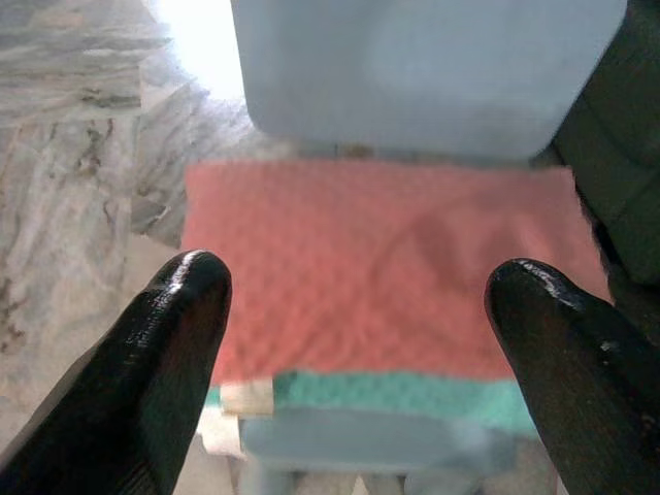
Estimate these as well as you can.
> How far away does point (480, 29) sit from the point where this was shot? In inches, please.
15.6 inches
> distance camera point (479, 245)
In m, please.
0.376 meters
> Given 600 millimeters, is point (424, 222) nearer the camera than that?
yes
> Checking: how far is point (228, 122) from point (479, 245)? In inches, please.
40.2 inches
